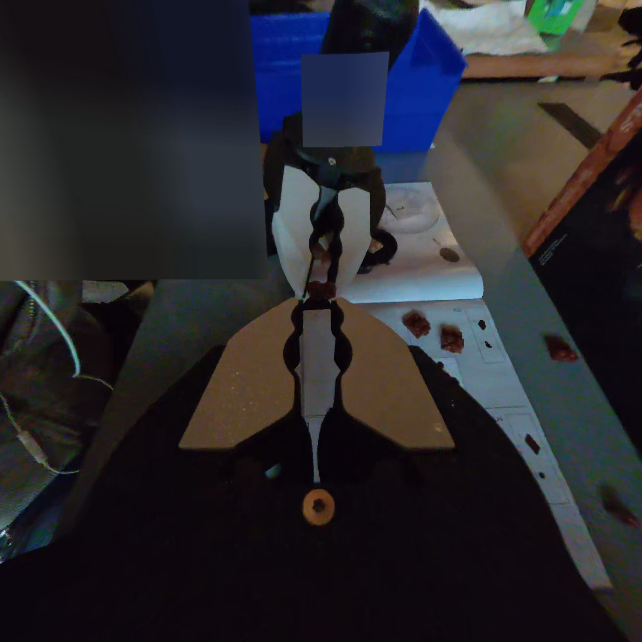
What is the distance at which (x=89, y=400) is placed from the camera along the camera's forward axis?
25.6cm

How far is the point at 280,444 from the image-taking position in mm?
71

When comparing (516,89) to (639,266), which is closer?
(639,266)

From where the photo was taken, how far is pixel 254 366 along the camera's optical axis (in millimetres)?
85

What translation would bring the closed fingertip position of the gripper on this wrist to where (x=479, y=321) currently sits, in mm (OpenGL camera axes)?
(142, -11, -96)

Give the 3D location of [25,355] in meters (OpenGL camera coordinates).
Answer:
(-0.228, -0.027, -0.208)

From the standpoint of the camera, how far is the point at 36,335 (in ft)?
0.702

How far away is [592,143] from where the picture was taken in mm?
404

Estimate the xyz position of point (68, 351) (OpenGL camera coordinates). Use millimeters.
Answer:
(-230, -28, -245)

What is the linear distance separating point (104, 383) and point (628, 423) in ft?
1.454

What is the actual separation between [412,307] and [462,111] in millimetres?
453

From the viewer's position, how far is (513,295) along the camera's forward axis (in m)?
0.255

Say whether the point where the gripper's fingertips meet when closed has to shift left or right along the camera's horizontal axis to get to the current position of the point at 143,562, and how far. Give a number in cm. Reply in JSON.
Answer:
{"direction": "left", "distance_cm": 2.7}

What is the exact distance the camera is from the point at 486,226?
308mm

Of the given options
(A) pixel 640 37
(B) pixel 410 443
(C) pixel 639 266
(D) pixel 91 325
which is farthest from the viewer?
(A) pixel 640 37

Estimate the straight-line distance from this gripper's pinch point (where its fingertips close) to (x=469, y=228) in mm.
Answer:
255

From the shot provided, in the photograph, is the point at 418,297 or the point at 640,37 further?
the point at 640,37

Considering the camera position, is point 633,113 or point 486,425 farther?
point 633,113

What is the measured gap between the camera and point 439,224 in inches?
12.26

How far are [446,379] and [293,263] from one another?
115 mm

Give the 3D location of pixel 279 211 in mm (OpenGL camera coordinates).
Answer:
(-26, 70, -171)

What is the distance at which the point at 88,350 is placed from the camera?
27.7 centimetres

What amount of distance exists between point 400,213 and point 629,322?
0.730 feet

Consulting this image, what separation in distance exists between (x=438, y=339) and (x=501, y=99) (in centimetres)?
55.3

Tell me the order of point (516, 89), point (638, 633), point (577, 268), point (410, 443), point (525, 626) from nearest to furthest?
point (525, 626) → point (410, 443) → point (638, 633) → point (577, 268) → point (516, 89)

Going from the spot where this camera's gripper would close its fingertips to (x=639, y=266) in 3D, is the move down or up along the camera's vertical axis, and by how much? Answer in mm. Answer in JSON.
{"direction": "up", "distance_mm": 26}

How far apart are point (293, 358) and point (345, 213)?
0.420ft
